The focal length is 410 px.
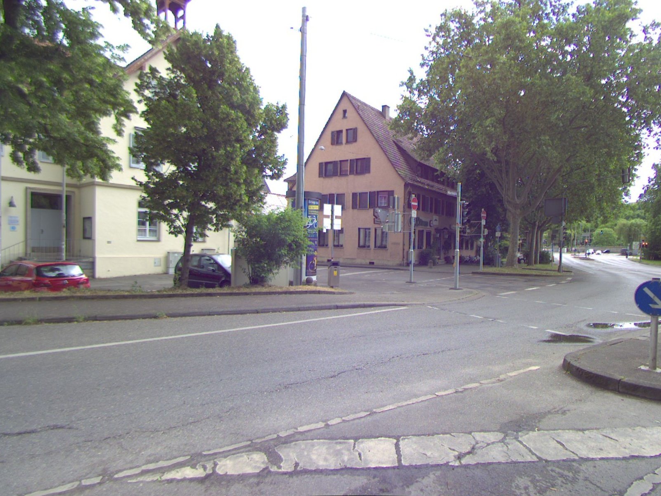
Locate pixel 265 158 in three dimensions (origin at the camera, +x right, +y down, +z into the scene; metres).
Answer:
(-1.82, -2.42, 11.65)

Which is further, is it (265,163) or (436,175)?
(436,175)

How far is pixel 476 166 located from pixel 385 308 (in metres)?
26.3

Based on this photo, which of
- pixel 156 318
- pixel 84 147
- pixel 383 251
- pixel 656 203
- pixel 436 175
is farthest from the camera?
pixel 656 203

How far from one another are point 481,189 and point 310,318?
2766cm

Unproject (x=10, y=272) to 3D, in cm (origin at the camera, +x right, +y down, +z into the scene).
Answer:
(-984, 72, 1333)

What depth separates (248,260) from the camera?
40.4ft

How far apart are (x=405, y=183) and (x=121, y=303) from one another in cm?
2670

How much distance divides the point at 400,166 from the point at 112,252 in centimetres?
2165

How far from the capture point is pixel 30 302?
28.0 ft

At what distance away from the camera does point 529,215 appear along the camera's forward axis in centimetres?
4234

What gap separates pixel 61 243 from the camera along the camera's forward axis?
20.1 meters

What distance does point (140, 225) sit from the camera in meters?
23.0

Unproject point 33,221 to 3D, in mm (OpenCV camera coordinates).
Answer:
(-15371, -1306, 22306)

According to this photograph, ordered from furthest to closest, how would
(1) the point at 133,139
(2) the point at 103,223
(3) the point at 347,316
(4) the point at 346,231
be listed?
(4) the point at 346,231, (2) the point at 103,223, (1) the point at 133,139, (3) the point at 347,316

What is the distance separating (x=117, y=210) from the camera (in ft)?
71.9

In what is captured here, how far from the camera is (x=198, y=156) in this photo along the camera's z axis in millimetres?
11862

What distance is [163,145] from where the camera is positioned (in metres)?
10.2

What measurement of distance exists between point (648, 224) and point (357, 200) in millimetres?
64335

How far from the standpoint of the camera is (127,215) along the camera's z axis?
22276 millimetres

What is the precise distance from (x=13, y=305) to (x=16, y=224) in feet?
52.3

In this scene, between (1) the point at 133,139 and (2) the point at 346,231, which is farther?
(2) the point at 346,231

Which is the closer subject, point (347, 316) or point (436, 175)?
point (347, 316)
